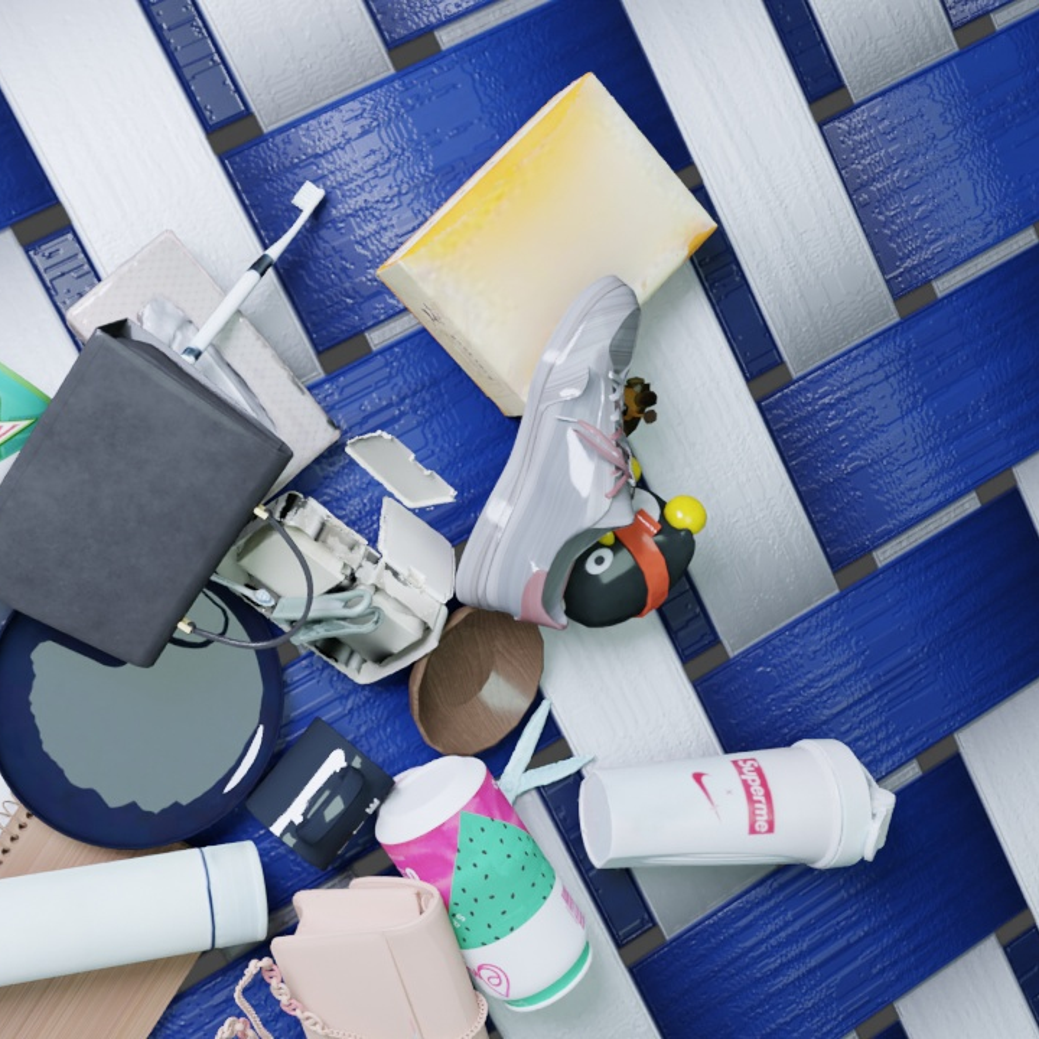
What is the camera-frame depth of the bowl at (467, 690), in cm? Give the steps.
Edge pixels: (470, 607), (470, 756)
True span across the line of sight ≈ 10.5 cm
Span in the image = 756 − 607 = 149 px
Focal length ≈ 1320 px
Distance from the camera = focal length × true span ÷ span in the image = 1320 × 10.5 ÷ 149 = 93.0 cm
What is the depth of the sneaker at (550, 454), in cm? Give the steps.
Edge pixels: (630, 287), (503, 613)
True span across the line of sight ≈ 22.6 cm
Span in the image = √((630 − 503)² + (613 − 287)²) = 350 px
Distance from the camera = focal length × true span ÷ span in the image = 1320 × 22.6 ÷ 350 = 85.2 cm
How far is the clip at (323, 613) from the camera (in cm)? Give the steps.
Edge pixels: (274, 622), (379, 608)
True span across the line of sight ≈ 6.9 cm
Span in the image = √((379 − 274)² + (622 − 608)²) = 106 px
Distance from the camera = focal length × true span ÷ span in the image = 1320 × 6.9 ÷ 106 = 85.9 cm
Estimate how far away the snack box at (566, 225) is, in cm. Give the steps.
Edge pixels: (435, 339), (651, 142)
True span across the line of sight ≈ 20.5 cm
Span in the image = √((651 − 435)² + (339 − 142)²) = 292 px
Distance from the camera = focal length × true span ÷ span in the image = 1320 × 20.5 ÷ 292 = 92.7 cm
